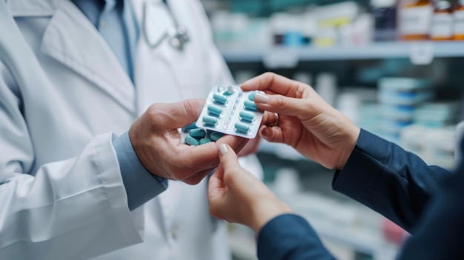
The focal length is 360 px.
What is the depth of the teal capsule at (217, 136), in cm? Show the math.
Edge pixels: (209, 135), (224, 135)
Physical size ≈ 2.4 cm
Size in the image = 224 - 209 = 15 px
Distance from the camera = focal length × physical size / size in the image = 360 × 2.4 / 15 = 57.6 cm
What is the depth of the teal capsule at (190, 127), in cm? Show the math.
Edge pixels: (181, 130), (195, 123)
Physical size ≈ 2.8 cm
Size in the image = √((195 - 181)² + (130 - 123)²) = 16 px
Distance from the camera = focal length × physical size / size in the image = 360 × 2.8 / 16 = 63.0 cm
